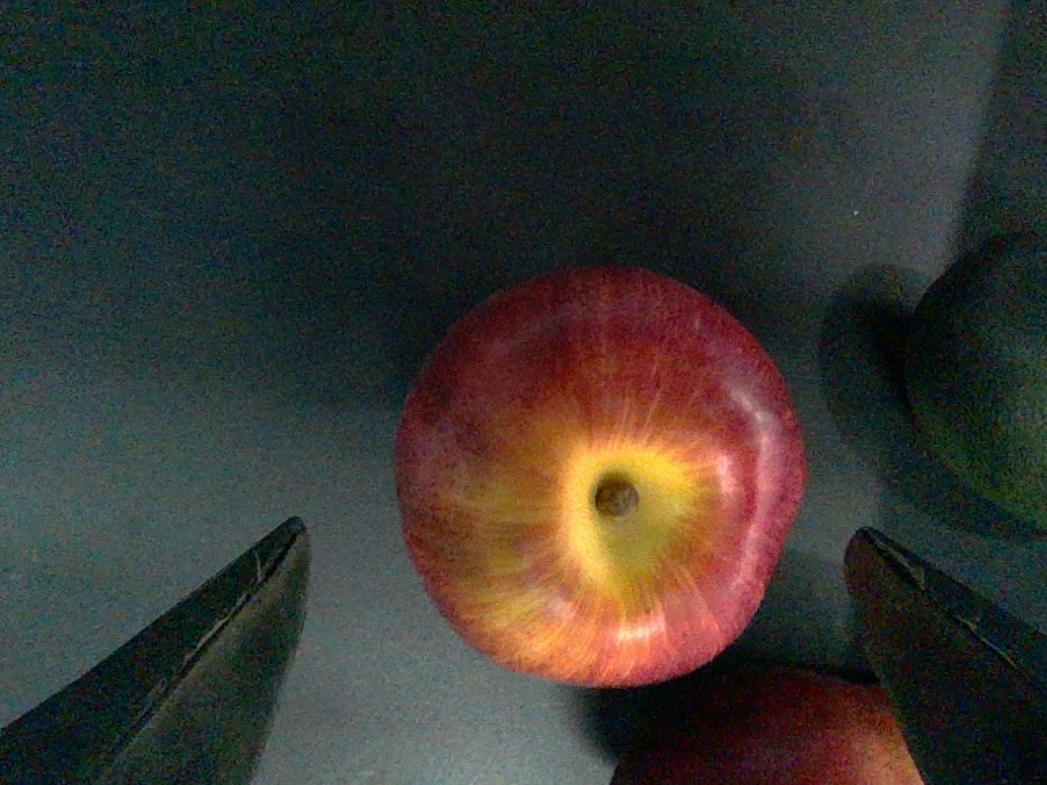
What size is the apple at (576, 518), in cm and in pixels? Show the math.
True size: about 6.9 cm
Edge pixels: (515, 671), (673, 281)
Size in pixels = sqrt((673 - 515)^2 + (671 - 281)^2) = 421 px
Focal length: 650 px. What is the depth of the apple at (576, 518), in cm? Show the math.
Depth = focal length * true size / size in pixels = 650 * 6.9 / 421 = 10.7 cm
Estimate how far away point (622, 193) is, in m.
0.17
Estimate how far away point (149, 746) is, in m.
0.06
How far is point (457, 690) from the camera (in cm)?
16.2
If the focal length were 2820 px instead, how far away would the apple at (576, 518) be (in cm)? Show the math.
Depth = focal length * true size / size in pixels = 2820 * 6.9 / 421 = 46.2 cm
